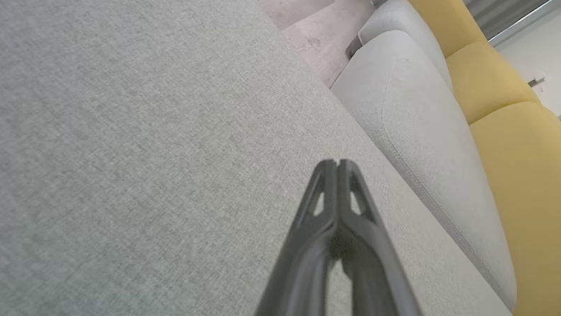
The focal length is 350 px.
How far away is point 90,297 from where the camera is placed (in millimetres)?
131

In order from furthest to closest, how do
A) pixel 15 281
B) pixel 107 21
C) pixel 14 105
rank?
pixel 107 21
pixel 14 105
pixel 15 281

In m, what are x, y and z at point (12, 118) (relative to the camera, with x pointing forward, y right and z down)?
(0.142, -0.100, -0.015)

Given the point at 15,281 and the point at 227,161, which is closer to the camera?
the point at 15,281

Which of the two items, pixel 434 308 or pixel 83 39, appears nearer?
pixel 83 39

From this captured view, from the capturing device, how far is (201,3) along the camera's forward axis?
28.0 centimetres

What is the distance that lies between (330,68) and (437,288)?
130.1 centimetres

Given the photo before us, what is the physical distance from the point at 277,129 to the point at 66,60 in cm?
13.1

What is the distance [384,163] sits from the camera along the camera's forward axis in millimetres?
397

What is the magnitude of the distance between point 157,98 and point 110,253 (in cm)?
8.6

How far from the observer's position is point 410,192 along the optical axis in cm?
40.6

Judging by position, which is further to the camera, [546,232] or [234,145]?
[546,232]

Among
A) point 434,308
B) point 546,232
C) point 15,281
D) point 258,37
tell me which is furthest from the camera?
point 546,232

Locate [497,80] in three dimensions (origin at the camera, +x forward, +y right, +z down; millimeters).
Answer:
(1655, 1137, -411)

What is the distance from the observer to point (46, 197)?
137 millimetres

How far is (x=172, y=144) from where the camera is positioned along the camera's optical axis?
184mm

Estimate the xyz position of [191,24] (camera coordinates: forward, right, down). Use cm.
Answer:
(25.1, -6.3, -9.5)

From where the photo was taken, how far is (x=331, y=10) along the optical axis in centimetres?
198.8

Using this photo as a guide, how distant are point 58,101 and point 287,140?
0.141 meters

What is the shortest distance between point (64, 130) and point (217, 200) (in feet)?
0.237

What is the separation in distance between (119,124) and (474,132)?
62.62 inches

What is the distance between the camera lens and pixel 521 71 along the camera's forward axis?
85.86 inches

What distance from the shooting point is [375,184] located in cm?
33.0
